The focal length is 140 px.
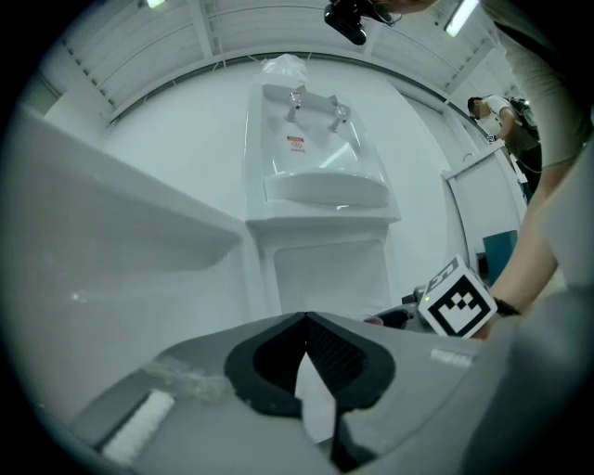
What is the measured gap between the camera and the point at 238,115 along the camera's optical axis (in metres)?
0.699

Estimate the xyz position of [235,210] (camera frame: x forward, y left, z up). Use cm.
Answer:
(57.6, 29.0, 12.8)

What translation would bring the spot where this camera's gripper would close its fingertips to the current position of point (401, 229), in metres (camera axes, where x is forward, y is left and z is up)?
(0.519, -0.506, 0.102)

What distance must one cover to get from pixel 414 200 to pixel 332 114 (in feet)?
2.316

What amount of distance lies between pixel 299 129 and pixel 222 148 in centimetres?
64.3

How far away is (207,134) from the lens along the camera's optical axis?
654mm

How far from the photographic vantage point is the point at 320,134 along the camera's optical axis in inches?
10.41

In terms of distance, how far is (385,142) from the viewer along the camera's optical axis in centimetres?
76.2

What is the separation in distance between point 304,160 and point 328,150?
0.074 m

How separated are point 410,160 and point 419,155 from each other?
17.5 cm

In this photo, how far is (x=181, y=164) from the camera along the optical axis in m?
0.604

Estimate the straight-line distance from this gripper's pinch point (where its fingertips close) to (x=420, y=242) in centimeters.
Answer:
83.0

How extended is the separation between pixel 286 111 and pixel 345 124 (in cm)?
16.7

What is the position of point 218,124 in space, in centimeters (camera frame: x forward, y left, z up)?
(67.4, 53.3, 73.8)

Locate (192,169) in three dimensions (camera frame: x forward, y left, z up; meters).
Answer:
(0.601, 0.590, 0.380)

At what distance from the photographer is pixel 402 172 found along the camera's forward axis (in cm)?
71.8

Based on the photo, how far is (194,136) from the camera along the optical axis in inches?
25.52

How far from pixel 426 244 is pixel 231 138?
126.1 cm

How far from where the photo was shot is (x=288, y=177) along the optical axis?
161mm

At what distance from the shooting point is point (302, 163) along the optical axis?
22.7 centimetres

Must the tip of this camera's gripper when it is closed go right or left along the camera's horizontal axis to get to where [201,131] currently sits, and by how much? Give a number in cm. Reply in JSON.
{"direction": "left", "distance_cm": 65.2}
